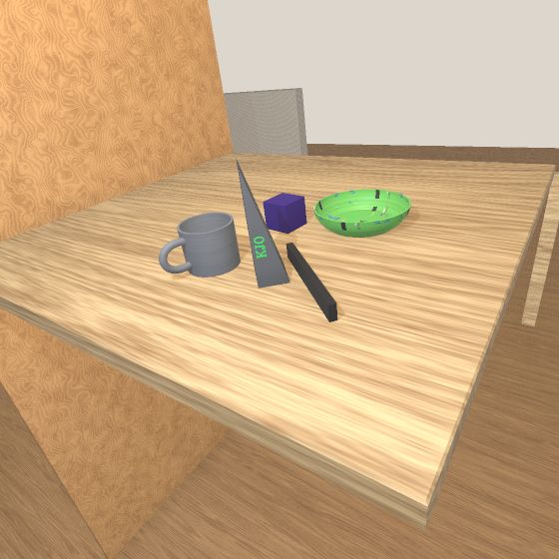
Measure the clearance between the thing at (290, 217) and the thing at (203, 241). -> About 88 mm
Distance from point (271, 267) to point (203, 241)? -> About 93 mm
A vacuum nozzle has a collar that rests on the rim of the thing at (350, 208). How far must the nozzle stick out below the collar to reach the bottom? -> About 28 mm
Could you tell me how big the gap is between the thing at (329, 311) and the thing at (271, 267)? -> About 9 mm
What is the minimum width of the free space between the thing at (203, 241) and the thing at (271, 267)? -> About 23 mm
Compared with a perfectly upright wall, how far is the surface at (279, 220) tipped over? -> About 0°
